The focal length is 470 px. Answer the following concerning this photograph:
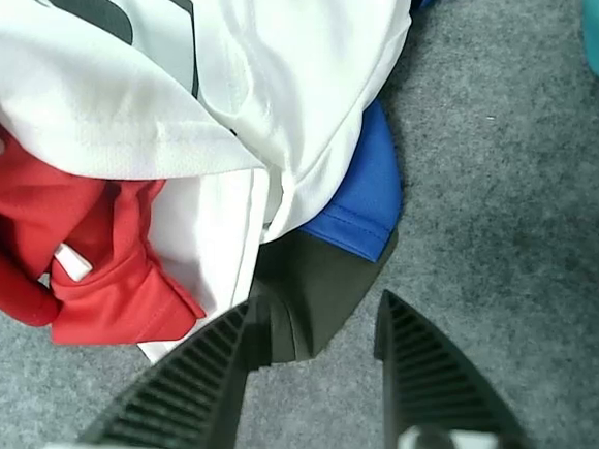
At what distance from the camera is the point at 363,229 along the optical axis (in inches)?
9.05

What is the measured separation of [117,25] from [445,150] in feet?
0.530

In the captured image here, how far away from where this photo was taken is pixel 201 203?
186 mm

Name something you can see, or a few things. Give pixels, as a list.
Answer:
- heaped white shirt (177, 72)

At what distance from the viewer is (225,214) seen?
18.8 centimetres

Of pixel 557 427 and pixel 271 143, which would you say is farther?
pixel 557 427

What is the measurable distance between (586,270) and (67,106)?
0.736 ft

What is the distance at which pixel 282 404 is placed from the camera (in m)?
0.241

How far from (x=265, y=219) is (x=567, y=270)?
14.5 cm

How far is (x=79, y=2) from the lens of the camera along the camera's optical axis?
18.5 centimetres

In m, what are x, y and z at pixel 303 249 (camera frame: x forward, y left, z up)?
(0.239, -0.002, -0.013)

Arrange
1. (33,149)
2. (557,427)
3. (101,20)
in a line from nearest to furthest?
(33,149) < (101,20) < (557,427)

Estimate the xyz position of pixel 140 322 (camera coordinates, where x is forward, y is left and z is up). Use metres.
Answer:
(0.193, 0.066, -0.041)

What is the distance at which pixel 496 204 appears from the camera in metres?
0.231

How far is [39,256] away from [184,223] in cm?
5.2

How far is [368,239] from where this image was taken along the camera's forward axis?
0.229 m

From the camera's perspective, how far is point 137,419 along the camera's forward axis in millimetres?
84

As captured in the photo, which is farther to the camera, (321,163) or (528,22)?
(528,22)
